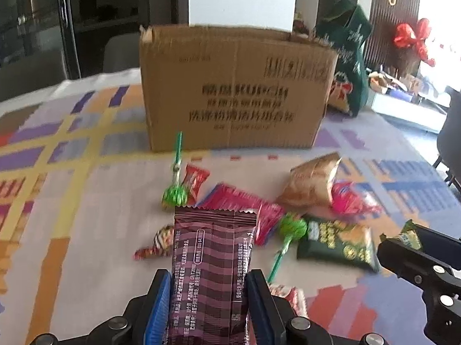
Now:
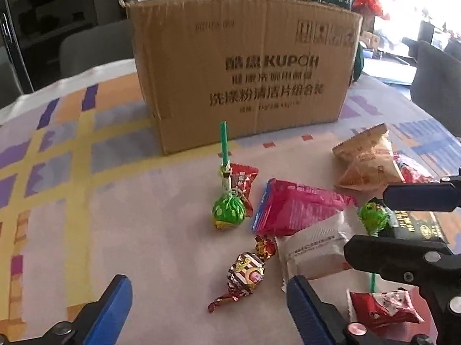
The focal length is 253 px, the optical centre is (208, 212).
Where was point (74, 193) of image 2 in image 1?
[81, 167]
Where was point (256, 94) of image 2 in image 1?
[228, 116]
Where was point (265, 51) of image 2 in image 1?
[236, 82]
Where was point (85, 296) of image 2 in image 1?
[64, 233]
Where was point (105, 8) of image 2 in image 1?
[158, 9]
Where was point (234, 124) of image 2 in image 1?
[208, 137]
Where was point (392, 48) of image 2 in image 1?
[436, 96]
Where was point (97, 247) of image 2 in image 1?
[84, 205]
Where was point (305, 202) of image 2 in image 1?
[234, 203]
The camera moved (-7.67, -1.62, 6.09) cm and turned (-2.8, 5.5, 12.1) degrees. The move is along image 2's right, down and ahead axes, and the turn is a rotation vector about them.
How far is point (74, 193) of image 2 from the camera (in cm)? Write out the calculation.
In image 1: (81, 167)
Lens distortion: too large to triangulate
Depth by eye ≈ 22.7 cm
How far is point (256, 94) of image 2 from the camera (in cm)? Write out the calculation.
In image 1: (228, 116)
Lens distortion: too large to triangulate
Depth by eye ≈ 22.6 cm
